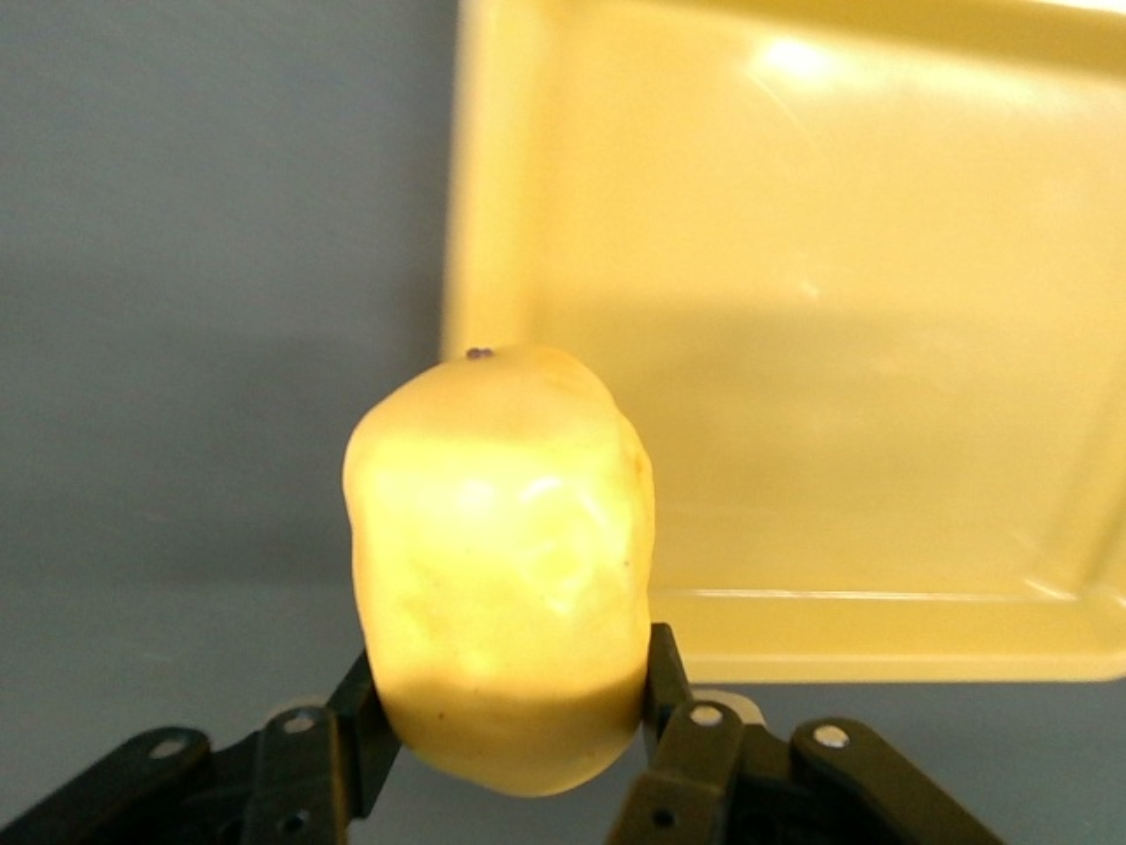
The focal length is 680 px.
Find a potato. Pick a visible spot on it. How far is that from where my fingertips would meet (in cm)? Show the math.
Where the fingertips would meet: at (525, 688), depth ≈ 16.4 cm
Potato: at (502, 564), depth ≈ 11.5 cm
Ahead = object depth − fingertip depth = 11.5 − 16.4 = -4.9 cm
Right of the fingertips ≈ -0.1 cm
Down from the fingertips ≈ -4.0 cm
Distance = √(ahead² + right² + down²) = √((-4.9)² + (-0.1)² + (-4.0)²) = 6.3 cm
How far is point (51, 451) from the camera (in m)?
0.235
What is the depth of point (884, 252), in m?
0.244
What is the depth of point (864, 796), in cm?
9.4
